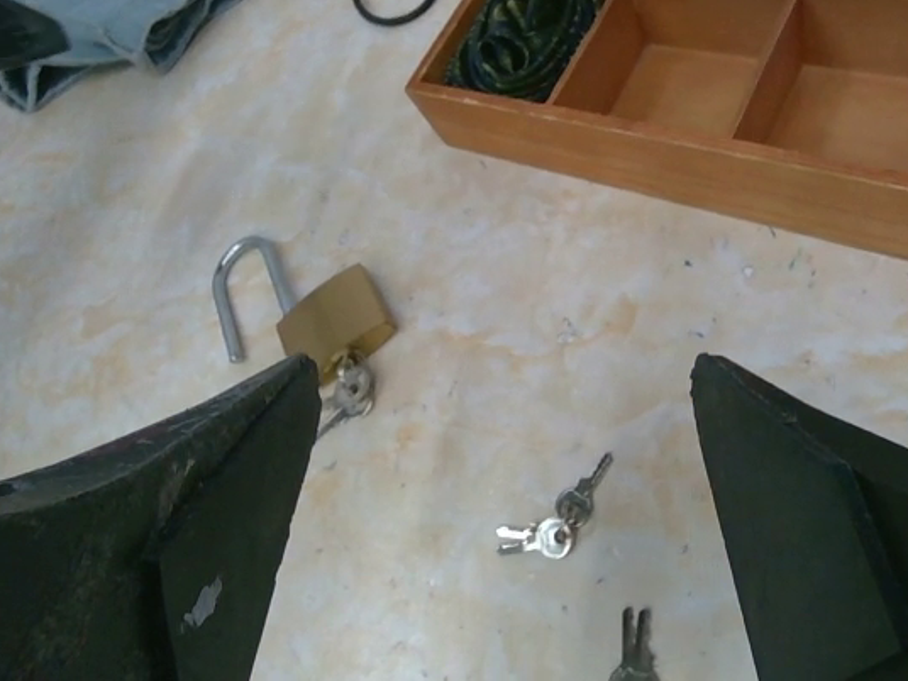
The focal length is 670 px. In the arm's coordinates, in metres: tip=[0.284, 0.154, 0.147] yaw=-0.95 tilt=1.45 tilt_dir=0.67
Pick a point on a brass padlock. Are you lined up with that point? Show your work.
Brass padlock: at (344, 317)
Where the gripper would land, going straight down: (642, 505)
Gap right in the image ≈ -0.135 m
Gap up in the image ≈ 0.098 m
Image right, in the arm's axes = (cos(yaw), sin(yaw)) = (cos(-0.95), sin(-0.95)) = (0.582, -0.813)
Image up, in the arm's axes = (-sin(yaw), cos(yaw)) = (0.813, 0.582)
Move = gap right × image right + gap up × image up = -0.135 × (0.582, -0.813) + 0.098 × (0.813, 0.582) = (0.001, 0.167) m
New position = tip + move = (0.284, 0.154) + (0.001, 0.167) = (0.285, 0.321) m
Distance to move = √(0.001² + 0.167²) = 0.167 m
Lined up (within 0.02 m)? 0.167 ≥ 0.02, so no
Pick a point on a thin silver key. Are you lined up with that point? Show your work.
Thin silver key: at (573, 503)
Where the gripper would land, going straight down: (642, 505)
Gap right in the image ≈ -0.026 m
Gap up in the image ≈ 0.003 m
Image right, in the arm's axes = (cos(yaw), sin(yaw)) = (cos(-0.95), sin(-0.95)) = (0.582, -0.813)
Image up, in the arm's axes = (-sin(yaw), cos(yaw)) = (0.813, 0.582)
Move = gap right × image right + gap up × image up = -0.026 × (0.582, -0.813) + 0.003 × (0.813, 0.582) = (-0.013, 0.023) m
New position = tip + move = (0.284, 0.154) + (-0.013, 0.023) = (0.271, 0.177) m
Distance to move = √((-0.013)² + 0.023²) = 0.026 m
Lined up (within 0.02 m)? 0.026 ≥ 0.02, so no
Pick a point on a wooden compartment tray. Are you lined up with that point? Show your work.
Wooden compartment tray: at (834, 104)
Where the gripper would land, going straight down: (642, 505)
Gap right in the image ≈ 0.107 m
Gap up in the image ≈ 0.163 m
Image right, in the arm's axes = (cos(yaw), sin(yaw)) = (cos(-0.95), sin(-0.95)) = (0.582, -0.813)
Image up, in the arm's axes = (-sin(yaw), cos(yaw)) = (0.813, 0.582)
Move = gap right × image right + gap up × image up = 0.107 × (0.582, -0.813) + 0.163 × (0.813, 0.582) = (0.195, 0.008) m
New position = tip + move = (0.284, 0.154) + (0.195, 0.008) = (0.479, 0.162) m
Distance to move = √(0.195² + 0.008²) = 0.195 m
Lined up (within 0.02 m)? 0.195 ≥ 0.02, so no
